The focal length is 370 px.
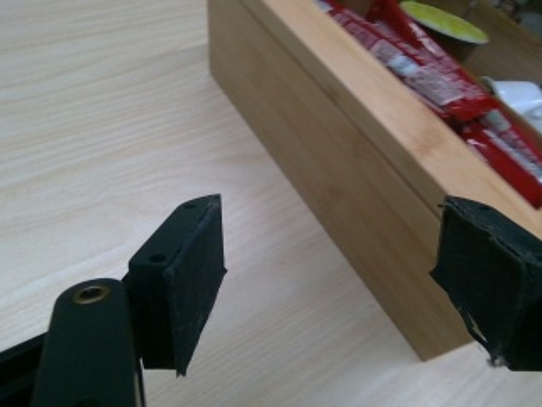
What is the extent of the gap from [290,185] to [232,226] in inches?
1.72

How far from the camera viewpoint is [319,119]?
0.17 m

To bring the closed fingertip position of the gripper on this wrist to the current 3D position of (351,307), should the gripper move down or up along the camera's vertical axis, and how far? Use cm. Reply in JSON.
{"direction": "down", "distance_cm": 4.5}

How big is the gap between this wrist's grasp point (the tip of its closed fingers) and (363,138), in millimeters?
52

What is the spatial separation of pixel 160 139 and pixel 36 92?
0.09 meters

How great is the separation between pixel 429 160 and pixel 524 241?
60 mm

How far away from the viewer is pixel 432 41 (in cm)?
18.5

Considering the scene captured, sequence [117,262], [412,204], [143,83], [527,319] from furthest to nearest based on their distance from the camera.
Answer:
[143,83]
[117,262]
[412,204]
[527,319]

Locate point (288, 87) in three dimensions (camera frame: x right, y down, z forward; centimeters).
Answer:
(0.9, -5.7, 18.1)

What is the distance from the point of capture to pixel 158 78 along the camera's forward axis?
26.0cm

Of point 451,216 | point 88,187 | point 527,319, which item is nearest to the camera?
point 527,319

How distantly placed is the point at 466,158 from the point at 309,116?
0.07 m

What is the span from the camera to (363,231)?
6.80 inches

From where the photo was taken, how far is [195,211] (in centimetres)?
9.2

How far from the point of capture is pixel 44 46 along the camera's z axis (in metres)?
0.27

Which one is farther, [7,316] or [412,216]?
[7,316]

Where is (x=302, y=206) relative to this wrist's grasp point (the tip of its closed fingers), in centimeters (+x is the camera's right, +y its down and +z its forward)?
(0.0, -0.6, 10.1)

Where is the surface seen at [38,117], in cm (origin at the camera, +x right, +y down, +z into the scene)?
(-13.8, -5.1, 23.0)

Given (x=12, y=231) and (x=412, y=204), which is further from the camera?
(x=12, y=231)

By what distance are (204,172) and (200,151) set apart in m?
0.02

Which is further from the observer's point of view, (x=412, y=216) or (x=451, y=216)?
(x=412, y=216)

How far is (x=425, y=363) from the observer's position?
171 mm

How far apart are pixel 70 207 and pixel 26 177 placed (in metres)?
0.03

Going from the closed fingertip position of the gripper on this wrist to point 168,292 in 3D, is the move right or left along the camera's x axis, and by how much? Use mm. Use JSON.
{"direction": "left", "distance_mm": 38}

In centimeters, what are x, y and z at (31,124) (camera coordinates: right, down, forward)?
(-14.0, -4.6, 22.7)

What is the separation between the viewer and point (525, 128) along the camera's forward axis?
15.9 centimetres

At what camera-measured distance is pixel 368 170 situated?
0.15 m
